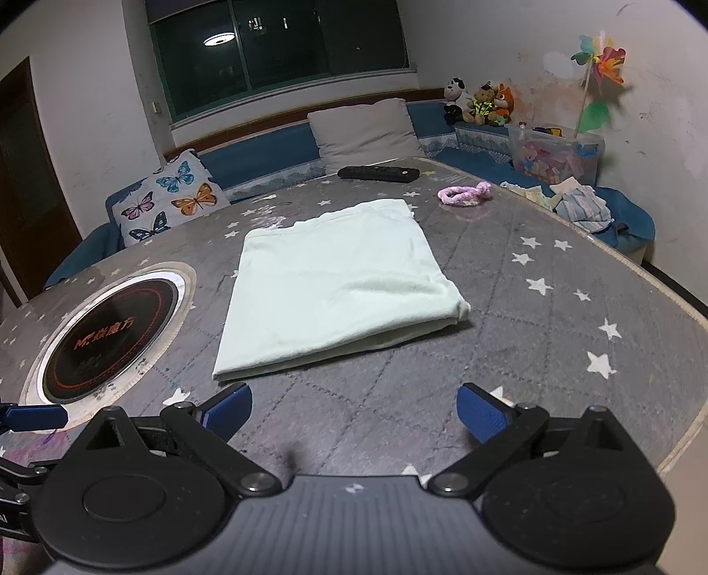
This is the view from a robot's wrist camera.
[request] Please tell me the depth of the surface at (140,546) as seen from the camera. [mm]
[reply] around 34 mm
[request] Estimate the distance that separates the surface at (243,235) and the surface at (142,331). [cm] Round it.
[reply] around 21 cm
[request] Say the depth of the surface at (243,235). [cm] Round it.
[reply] around 47 cm
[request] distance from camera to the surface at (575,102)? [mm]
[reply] around 1066 mm
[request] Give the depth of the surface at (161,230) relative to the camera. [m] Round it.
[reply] around 1.43 m
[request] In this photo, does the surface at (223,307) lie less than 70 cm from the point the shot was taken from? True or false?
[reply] true
